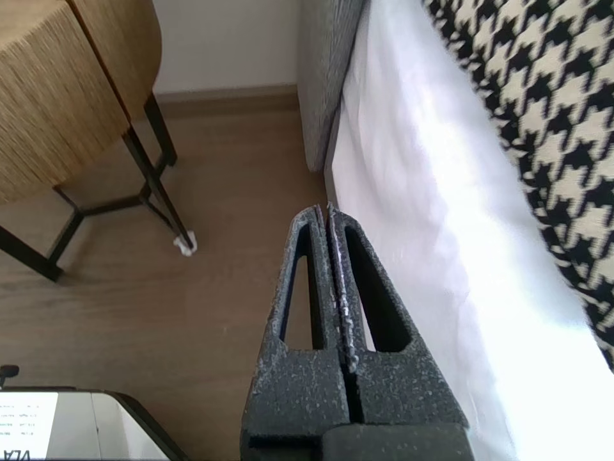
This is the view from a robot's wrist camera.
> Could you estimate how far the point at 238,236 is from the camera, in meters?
0.863 meters
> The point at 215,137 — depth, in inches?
38.1 inches
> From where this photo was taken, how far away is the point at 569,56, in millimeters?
214 millimeters
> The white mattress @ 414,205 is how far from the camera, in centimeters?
31.8 centimeters
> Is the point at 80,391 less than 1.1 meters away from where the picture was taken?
Yes
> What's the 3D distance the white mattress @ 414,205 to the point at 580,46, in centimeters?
13.9 centimeters
